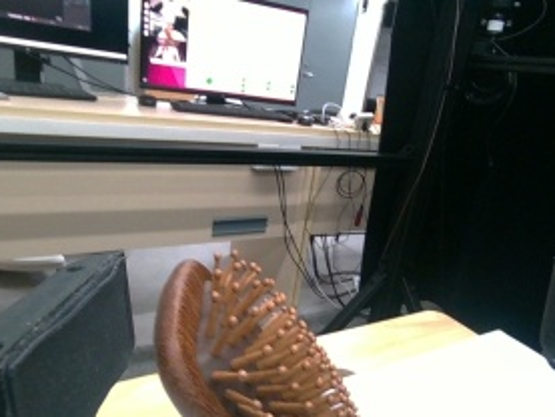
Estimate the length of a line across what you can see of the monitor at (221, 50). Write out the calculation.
Real size ≈ 60.5 cm
Opposite edges: (140, 48), (300, 53)
Apparent size = sqrt((300 - 140)^2 + (53 - 48)^2) = 160 px
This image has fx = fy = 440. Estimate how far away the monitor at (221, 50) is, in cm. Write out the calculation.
Depth = focal length * real size / apparent size = 440 * 60.5 / 160 = 166.4 cm
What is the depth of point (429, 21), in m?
1.247
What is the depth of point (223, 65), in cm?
161.1
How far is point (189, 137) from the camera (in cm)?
129.7
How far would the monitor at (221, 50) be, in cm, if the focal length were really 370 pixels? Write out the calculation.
Depth = focal length * real size / apparent size = 370 * 60.5 / 160 = 139.9 cm
